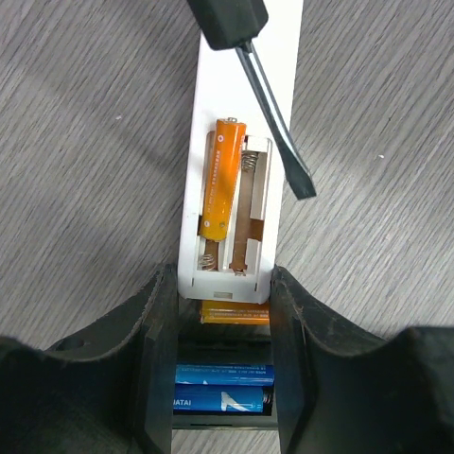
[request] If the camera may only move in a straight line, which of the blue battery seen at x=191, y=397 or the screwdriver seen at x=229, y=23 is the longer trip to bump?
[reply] the blue battery
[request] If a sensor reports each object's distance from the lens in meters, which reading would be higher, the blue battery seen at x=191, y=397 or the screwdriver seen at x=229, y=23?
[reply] the blue battery
